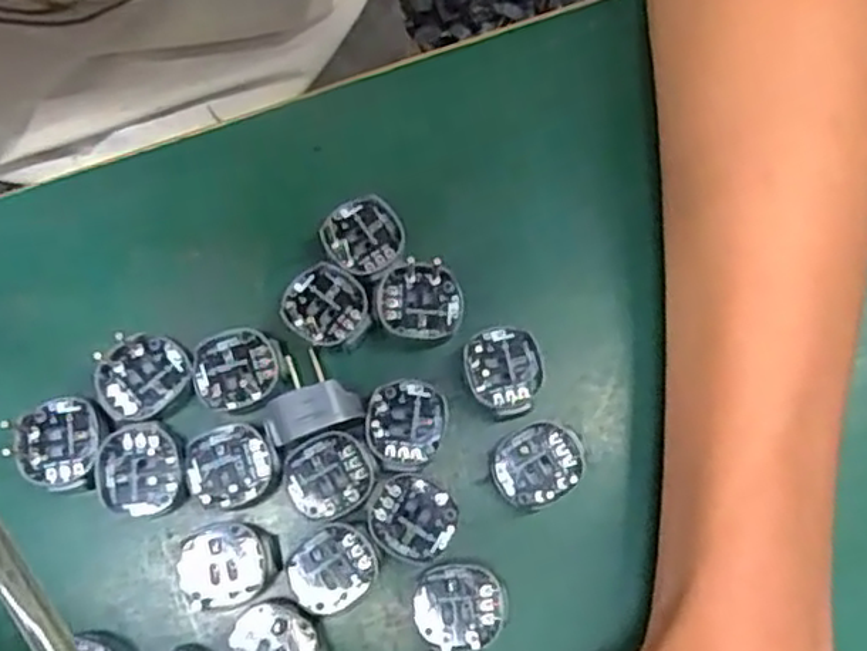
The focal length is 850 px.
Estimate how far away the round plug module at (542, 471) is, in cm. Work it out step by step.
Opposite edges: (489, 466), (584, 466)
Real size: about 3.0 cm
Size in the image = 584 - 489 = 95 px
Distance = focal length * real size / size in the image = 850 * 3.0 / 95 = 26.8 cm
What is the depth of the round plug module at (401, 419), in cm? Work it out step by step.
Opposite edges: (406, 379), (406, 470)
Real size: about 2.9 cm
Size in the image = 470 - 379 = 91 px
Distance = focal length * real size / size in the image = 850 * 2.9 / 91 = 27.1 cm
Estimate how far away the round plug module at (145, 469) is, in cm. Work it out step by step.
Opposite edges: (139, 422), (139, 517)
Real size: about 2.9 cm
Size in the image = 517 - 422 = 95 px
Distance = focal length * real size / size in the image = 850 * 2.9 / 95 = 25.9 cm
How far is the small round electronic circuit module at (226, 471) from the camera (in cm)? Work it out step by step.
Opposite edges: (185, 466), (279, 466)
Real size: about 2.8 cm
Size in the image = 279 - 185 = 94 px
Distance = focal length * real size / size in the image = 850 * 2.8 / 94 = 25.3 cm
